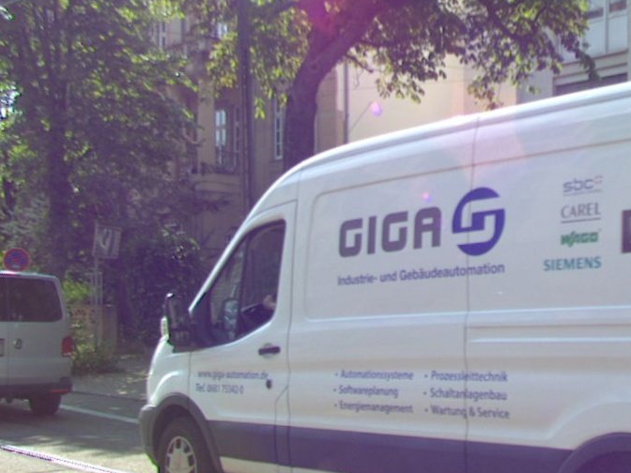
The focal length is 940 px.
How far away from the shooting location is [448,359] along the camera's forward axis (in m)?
4.61

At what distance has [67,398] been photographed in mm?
13060

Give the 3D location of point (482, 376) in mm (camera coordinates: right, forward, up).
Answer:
(814, 4457, -664)

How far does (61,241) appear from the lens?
2294 centimetres

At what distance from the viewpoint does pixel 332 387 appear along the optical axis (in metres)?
5.34

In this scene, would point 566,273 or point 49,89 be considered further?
point 49,89

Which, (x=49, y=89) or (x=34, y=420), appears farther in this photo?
(x=49, y=89)

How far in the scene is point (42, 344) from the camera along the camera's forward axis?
13.0 m

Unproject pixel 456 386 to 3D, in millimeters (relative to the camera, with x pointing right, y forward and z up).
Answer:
(709, 4569, -722)

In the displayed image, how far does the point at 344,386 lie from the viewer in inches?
207

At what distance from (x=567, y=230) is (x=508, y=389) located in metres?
0.78

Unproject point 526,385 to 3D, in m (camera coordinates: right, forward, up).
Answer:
(0.98, 4.23, -0.67)

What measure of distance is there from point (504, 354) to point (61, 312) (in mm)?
9846

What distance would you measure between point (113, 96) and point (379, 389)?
66.3ft

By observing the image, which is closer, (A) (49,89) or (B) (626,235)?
(B) (626,235)

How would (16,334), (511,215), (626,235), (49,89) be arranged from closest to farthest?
(626,235), (511,215), (16,334), (49,89)

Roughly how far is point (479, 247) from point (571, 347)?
753 millimetres

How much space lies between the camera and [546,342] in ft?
13.6

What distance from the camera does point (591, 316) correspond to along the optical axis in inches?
155

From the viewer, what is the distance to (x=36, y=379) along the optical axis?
42.4 ft

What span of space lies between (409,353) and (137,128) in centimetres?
2014

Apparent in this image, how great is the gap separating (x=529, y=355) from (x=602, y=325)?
415mm

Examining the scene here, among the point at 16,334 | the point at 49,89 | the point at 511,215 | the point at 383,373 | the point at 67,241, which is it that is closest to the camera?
the point at 511,215
